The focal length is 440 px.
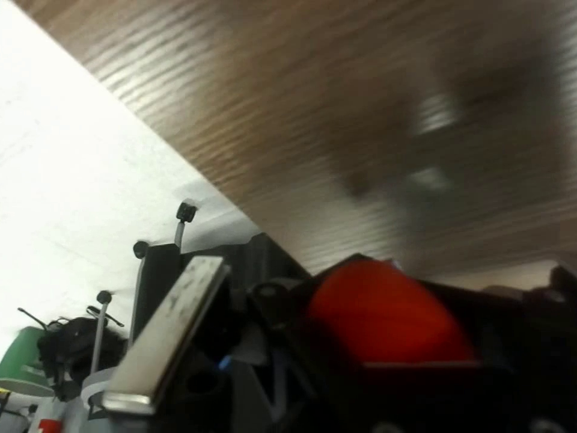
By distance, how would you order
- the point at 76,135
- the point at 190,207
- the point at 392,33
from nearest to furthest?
the point at 392,33
the point at 76,135
the point at 190,207

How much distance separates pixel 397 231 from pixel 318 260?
36mm

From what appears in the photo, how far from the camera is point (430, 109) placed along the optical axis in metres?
0.111

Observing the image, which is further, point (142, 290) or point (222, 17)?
point (142, 290)

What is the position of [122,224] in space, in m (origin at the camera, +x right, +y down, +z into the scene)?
(-0.561, 0.026, 1.492)

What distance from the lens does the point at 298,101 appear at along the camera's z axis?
114 mm

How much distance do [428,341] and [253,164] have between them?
0.071 m

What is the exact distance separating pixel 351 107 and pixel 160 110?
5.2 cm

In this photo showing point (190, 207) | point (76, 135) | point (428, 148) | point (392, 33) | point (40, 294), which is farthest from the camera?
point (40, 294)

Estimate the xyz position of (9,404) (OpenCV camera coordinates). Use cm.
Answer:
(-191.5, 129.4, 304.2)

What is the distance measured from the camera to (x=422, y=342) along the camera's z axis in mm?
102

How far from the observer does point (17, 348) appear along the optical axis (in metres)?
2.240

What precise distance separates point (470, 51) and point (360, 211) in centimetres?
6.4

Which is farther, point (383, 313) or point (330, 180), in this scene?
point (330, 180)

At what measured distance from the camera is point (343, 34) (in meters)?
0.098

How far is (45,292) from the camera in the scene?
1980 mm

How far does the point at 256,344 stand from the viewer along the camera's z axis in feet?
0.381

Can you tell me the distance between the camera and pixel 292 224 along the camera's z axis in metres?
0.158

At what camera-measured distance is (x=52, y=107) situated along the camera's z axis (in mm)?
1078

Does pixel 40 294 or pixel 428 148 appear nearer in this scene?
pixel 428 148

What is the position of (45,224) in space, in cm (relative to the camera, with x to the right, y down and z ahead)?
(-83.6, 2.8, 152.1)

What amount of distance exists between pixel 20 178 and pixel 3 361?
4.541 feet
